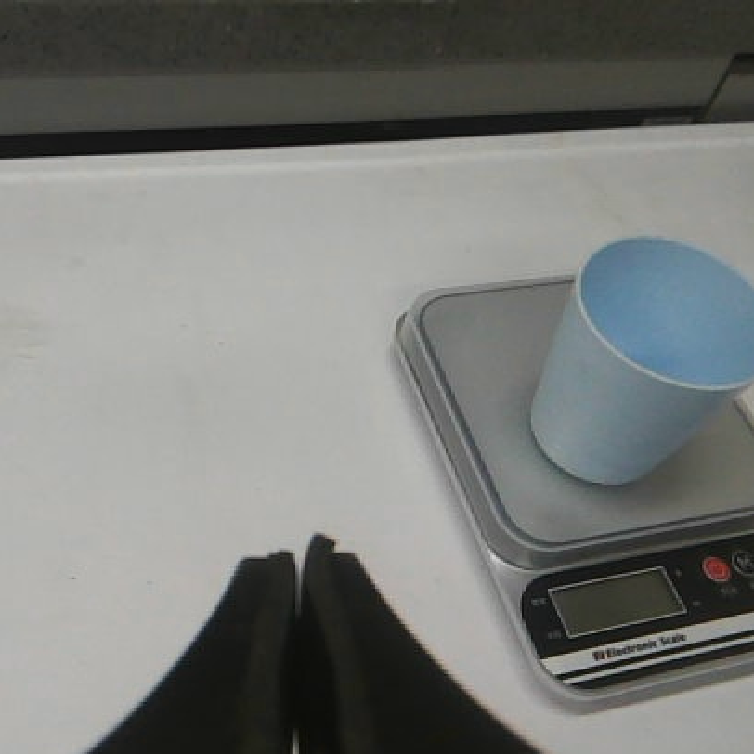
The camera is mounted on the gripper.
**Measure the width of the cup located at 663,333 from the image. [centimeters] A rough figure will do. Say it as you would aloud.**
Seven centimetres

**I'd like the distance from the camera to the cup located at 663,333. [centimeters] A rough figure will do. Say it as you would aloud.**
Thirty-eight centimetres

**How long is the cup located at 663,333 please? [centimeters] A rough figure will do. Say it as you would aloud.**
Ten centimetres

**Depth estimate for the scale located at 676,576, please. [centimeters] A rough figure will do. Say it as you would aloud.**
Thirty-eight centimetres

